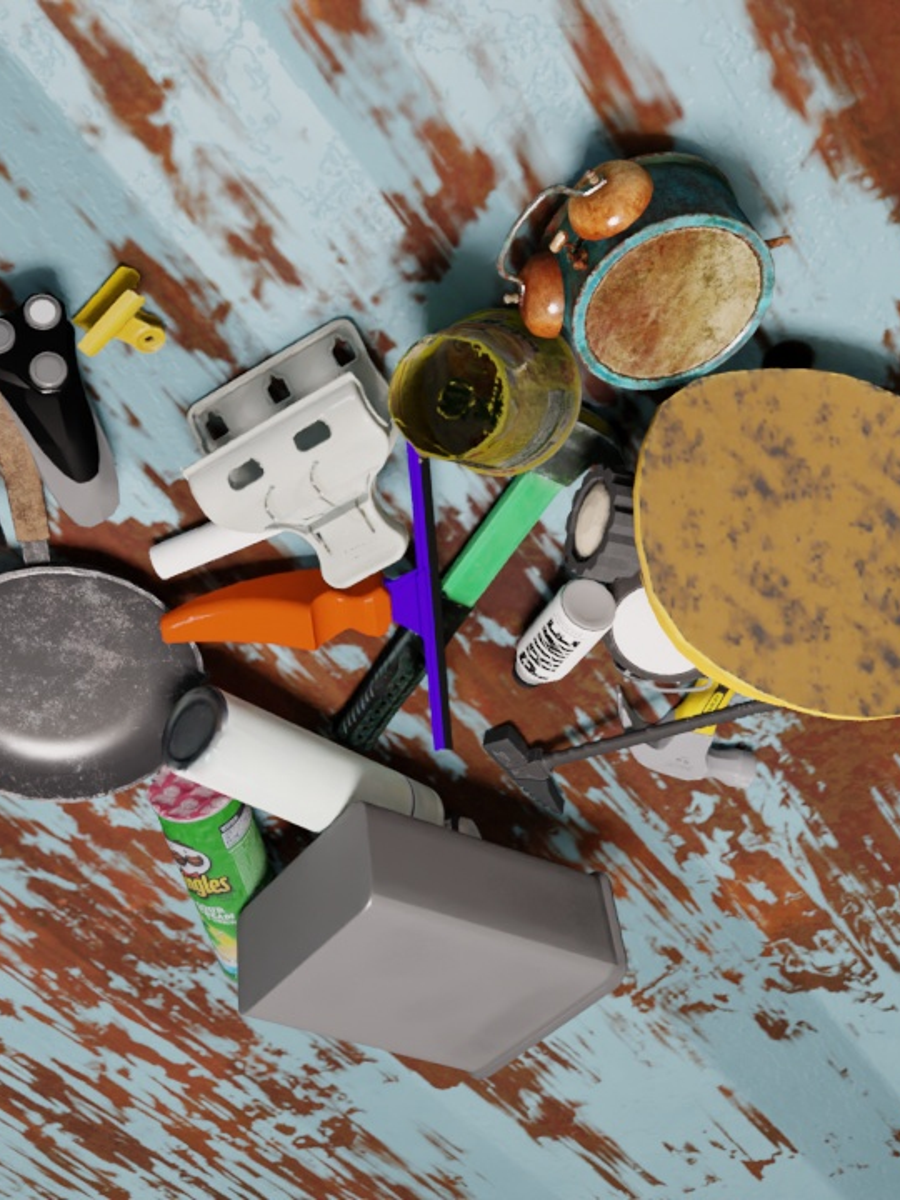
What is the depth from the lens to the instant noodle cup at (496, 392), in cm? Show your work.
Opposite edges: (388, 392), (581, 392)
Actual size across the view ≈ 10.9 cm
Size in the image = 581 - 388 = 193 px
Focal length ≈ 1530 px
Distance from the camera = focal length × actual size / size in the image = 1530 × 10.9 / 193 = 86.4 cm
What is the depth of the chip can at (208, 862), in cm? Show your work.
Opposite edges: (153, 778), (236, 974)
Actual size across the view ≈ 16.7 cm
Size in the image = √((236 - 153)² + (974 - 778)²) = 213 px
Distance from the camera = focal length × actual size / size in the image = 1530 × 16.7 / 213 = 120.0 cm
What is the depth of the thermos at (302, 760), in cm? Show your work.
Opposite edges: (175, 704), (444, 824)
Actual size across the view ≈ 21.2 cm
Size in the image = √((444 - 175)² + (824 - 704)²) = 295 px
Distance from the camera = focal length × actual size / size in the image = 1530 × 21.2 / 295 = 110.0 cm
